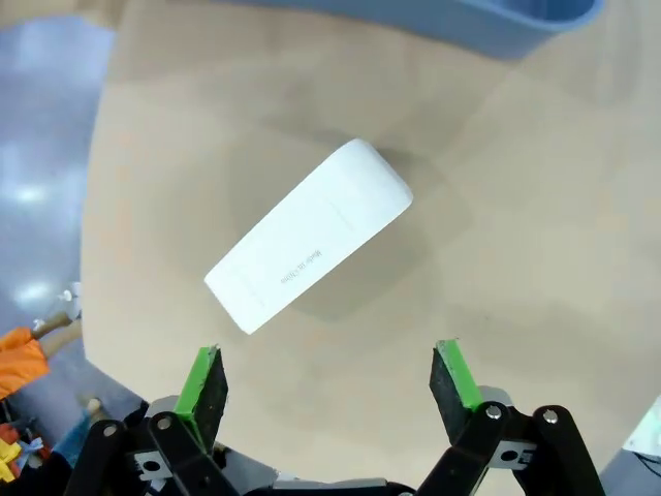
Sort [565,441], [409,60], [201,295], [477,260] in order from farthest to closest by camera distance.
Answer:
[201,295], [477,260], [409,60], [565,441]

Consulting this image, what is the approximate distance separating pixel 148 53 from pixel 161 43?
0.016 metres

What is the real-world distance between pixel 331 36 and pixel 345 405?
296mm

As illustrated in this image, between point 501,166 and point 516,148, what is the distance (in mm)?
17

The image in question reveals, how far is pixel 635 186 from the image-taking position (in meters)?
0.209

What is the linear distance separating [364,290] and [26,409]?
10.638 feet

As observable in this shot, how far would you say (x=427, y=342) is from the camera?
0.911ft

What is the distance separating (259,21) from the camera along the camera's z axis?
243mm

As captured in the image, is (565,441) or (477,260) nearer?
(565,441)

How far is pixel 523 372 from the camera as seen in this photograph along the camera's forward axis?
265 millimetres

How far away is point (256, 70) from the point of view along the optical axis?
0.832 feet

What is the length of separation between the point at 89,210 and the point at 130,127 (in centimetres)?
10.1

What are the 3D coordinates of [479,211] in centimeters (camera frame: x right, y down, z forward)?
(10.4, -2.9, 24.4)

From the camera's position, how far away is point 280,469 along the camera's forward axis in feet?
1.153

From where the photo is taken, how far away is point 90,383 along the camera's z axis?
5.446 feet

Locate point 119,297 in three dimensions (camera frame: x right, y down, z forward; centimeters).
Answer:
(-21.6, 4.5, 34.2)

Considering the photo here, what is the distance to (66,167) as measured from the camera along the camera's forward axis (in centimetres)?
144.4

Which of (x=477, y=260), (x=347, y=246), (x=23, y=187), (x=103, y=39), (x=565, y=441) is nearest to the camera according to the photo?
(x=565, y=441)

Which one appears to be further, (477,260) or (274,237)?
(477,260)

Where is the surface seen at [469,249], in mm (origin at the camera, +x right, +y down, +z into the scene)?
(99, -3, 253)

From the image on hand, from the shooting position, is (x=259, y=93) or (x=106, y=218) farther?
(x=106, y=218)

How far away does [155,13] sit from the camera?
0.846 ft

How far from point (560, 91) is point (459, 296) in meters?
0.167
